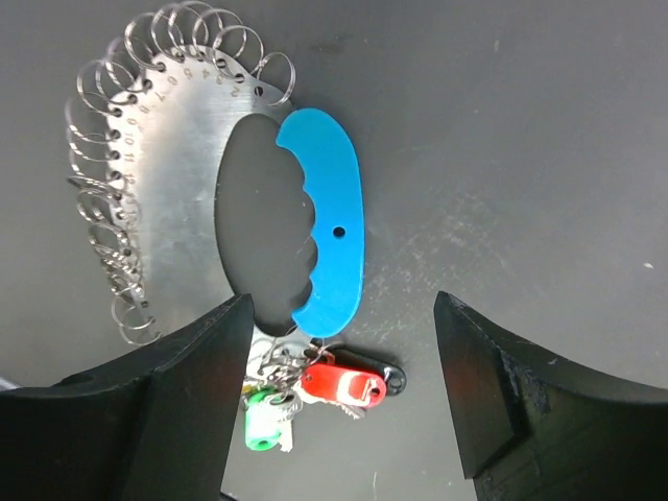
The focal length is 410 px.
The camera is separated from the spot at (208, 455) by 10.1 centimetres.
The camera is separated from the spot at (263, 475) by 27.0 centimetres.
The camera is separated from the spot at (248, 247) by 21.2 centimetres.
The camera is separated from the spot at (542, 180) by 20.1 centimetres.
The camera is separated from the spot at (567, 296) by 22.5 centimetres.
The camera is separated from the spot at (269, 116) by 18.8 centimetres.
